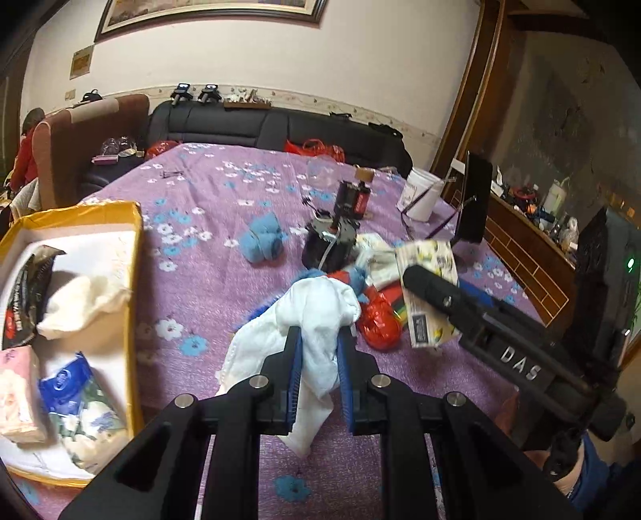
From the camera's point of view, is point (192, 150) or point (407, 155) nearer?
point (192, 150)

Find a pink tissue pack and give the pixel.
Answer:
(16, 392)

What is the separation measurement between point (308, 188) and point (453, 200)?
1.29 meters

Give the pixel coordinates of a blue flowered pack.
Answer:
(80, 416)

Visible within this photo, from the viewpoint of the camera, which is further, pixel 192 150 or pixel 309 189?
pixel 192 150

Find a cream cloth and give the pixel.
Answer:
(80, 304)

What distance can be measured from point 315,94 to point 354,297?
1805mm

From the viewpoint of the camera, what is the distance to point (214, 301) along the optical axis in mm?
225

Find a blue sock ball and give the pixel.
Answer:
(263, 240)

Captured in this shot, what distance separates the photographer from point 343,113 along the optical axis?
152.2cm

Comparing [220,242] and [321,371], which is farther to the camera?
[220,242]

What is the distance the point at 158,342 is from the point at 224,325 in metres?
0.06

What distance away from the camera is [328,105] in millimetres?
1481

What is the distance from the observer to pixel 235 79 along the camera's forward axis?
126.2cm

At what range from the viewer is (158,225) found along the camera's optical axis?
292 mm

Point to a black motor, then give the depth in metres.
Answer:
[329,248], 0.267 metres

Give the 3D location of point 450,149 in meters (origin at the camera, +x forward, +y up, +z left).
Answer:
(1.471, 0.874, -0.956)

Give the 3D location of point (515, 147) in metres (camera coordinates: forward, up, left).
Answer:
(1.022, 0.751, -1.212)

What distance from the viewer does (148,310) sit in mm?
190

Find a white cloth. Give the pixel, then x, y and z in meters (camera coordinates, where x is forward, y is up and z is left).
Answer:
[317, 316], at (0.111, -0.022, 0.001)

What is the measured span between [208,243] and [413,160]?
1949 millimetres

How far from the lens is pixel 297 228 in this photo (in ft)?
1.20

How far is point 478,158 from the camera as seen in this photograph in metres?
0.34
